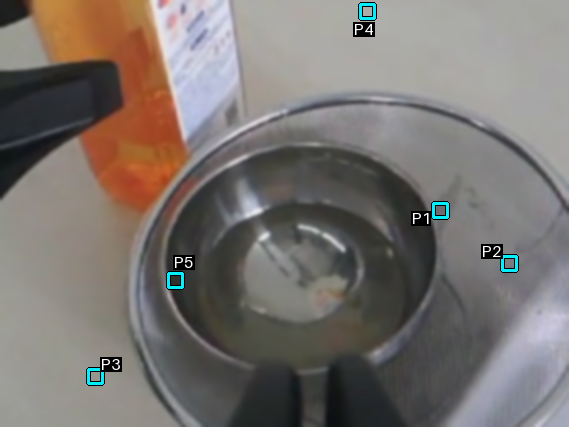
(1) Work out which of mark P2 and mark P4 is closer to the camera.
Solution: Mark P2.
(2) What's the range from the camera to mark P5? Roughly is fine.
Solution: About 418 millimeters.
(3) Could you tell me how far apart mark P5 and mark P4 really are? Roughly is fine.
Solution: About 288 millimeters.
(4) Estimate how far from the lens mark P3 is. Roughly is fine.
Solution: About 450 millimeters.
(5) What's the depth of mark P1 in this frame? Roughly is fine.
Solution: About 474 millimeters.
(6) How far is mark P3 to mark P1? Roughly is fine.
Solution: About 205 millimeters.
